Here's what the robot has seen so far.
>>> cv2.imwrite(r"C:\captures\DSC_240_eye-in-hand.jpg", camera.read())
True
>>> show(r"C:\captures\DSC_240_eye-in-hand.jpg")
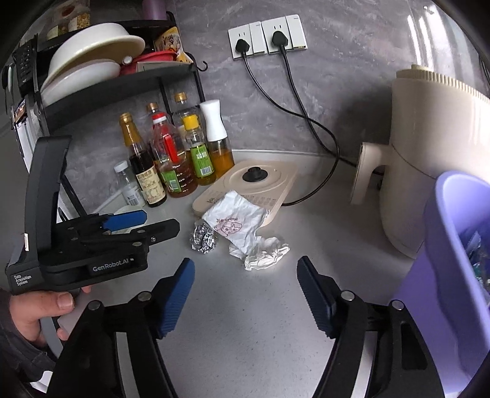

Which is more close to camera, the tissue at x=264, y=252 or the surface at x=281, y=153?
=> the tissue at x=264, y=252
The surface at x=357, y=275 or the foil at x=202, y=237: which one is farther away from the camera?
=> the foil at x=202, y=237
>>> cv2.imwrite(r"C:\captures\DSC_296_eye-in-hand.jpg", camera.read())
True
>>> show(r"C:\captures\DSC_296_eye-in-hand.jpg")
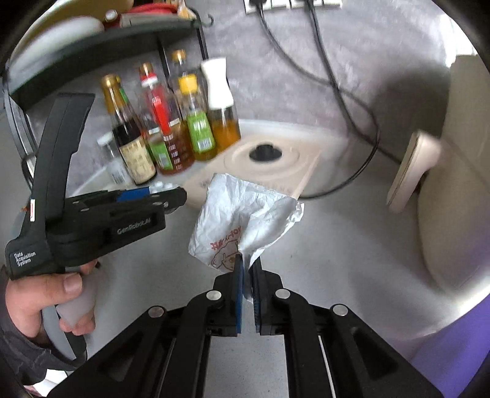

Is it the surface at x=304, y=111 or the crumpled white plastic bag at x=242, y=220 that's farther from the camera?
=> the surface at x=304, y=111
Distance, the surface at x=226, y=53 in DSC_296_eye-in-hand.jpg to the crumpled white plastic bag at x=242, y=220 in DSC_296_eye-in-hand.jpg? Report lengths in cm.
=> about 37.6 cm
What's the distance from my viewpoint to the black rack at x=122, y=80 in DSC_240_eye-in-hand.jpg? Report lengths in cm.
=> about 23.3 cm
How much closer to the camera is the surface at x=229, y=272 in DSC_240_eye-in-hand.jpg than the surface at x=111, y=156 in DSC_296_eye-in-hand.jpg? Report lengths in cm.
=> 7.0 cm
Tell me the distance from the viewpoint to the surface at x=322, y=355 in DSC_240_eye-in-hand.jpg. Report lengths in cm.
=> about 14.2 cm
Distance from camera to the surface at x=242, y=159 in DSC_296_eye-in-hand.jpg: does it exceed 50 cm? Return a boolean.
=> false
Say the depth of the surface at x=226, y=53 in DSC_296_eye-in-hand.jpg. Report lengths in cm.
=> about 29.4 cm
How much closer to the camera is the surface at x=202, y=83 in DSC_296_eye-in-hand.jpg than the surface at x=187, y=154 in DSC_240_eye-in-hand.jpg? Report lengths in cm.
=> 13.4 cm
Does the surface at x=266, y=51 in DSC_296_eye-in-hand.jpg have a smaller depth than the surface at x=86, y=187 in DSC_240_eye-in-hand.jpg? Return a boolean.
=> true
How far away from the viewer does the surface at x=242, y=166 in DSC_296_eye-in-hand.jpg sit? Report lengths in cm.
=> about 30.0 cm
